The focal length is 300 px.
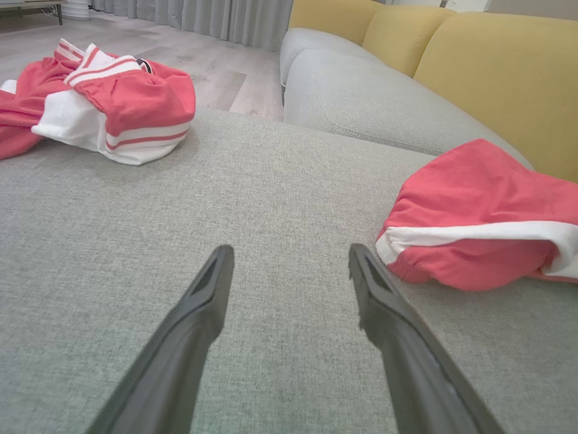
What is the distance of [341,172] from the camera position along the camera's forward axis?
28.8cm

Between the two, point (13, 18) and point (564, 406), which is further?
point (13, 18)

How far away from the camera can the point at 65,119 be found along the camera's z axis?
205 millimetres

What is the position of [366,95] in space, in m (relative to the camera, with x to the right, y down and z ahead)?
(0.190, -0.295, 0.726)

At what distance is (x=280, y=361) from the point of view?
0.438ft

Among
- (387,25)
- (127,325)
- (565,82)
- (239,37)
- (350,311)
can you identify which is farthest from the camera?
(239,37)

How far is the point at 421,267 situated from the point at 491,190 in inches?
2.93

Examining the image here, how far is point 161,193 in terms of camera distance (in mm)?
205

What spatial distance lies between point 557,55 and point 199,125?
37.64 inches

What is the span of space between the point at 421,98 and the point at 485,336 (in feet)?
2.717

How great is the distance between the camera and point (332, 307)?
161 mm

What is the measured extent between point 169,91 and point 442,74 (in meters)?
1.370

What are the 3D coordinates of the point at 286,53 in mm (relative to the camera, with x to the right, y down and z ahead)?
(-16, -1028, 1890)

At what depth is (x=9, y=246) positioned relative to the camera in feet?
0.488

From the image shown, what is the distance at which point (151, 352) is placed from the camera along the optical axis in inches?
2.51

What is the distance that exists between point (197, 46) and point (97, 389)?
3.064 metres

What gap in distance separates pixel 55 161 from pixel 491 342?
31.3cm

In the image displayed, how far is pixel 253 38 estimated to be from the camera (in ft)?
10.794

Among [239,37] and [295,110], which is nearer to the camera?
[295,110]

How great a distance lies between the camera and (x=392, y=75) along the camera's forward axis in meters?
1.146

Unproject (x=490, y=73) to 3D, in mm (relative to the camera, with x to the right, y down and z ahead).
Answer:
(670, -478, 970)

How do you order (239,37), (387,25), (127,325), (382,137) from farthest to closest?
(239,37), (387,25), (382,137), (127,325)

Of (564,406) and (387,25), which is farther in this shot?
(387,25)
